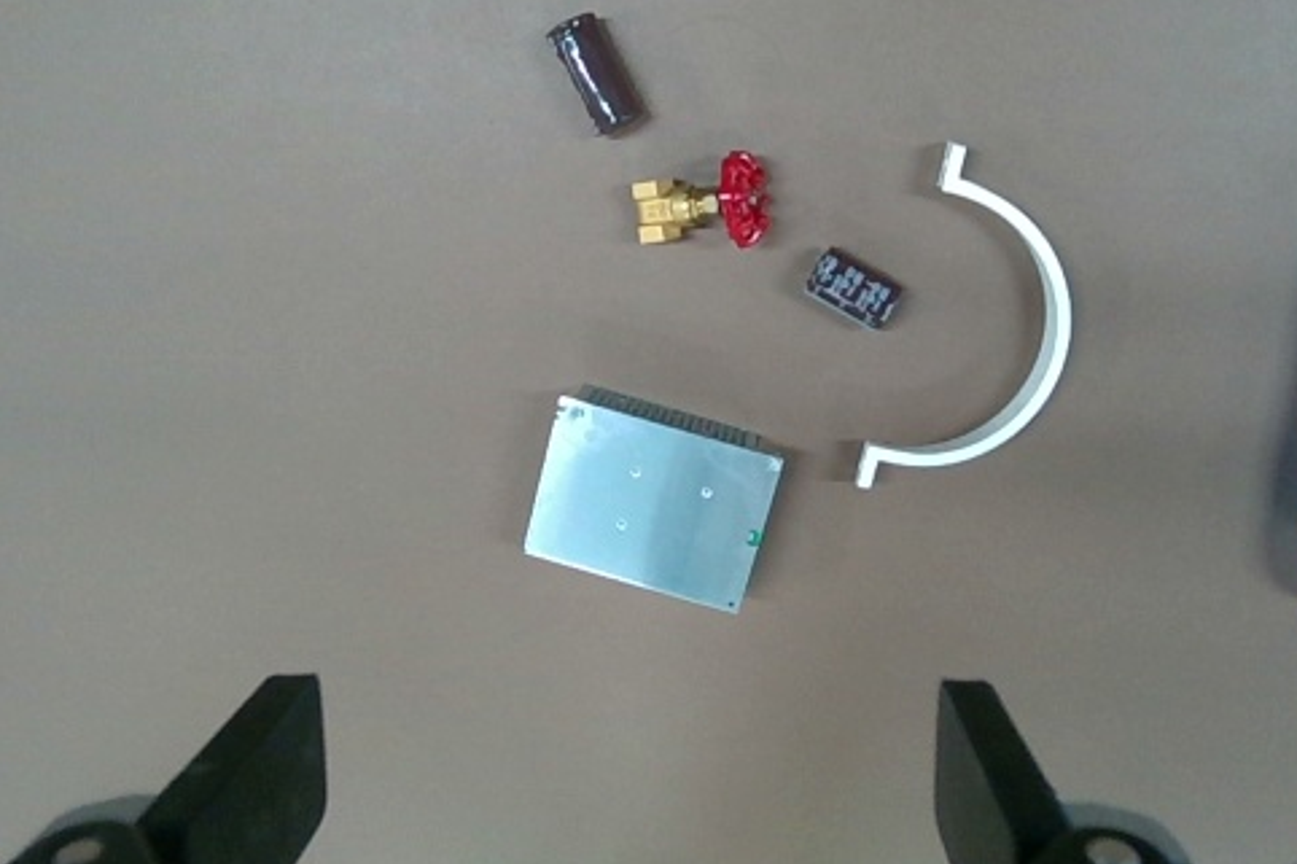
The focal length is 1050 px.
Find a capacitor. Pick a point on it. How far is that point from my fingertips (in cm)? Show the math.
Where the fingertips would meet: at (629, 736), depth ≈ 16.4 cm
Capacitor: at (596, 71), depth ≈ 56.0 cm
Forward = object depth − fingertip depth = 56.0 − 16.4 = 39.6 cm
Right of the fingertips ≈ -4.3 cm
Down from the fingertips ≈ -20.8 cm
Straight-line distance = √(forward² + right² + down²) = √(39.6² + (-4.3)² + (-20.8)²) = 44.9 cm
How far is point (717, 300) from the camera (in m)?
0.604
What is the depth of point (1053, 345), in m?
0.570
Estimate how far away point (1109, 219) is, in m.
0.575
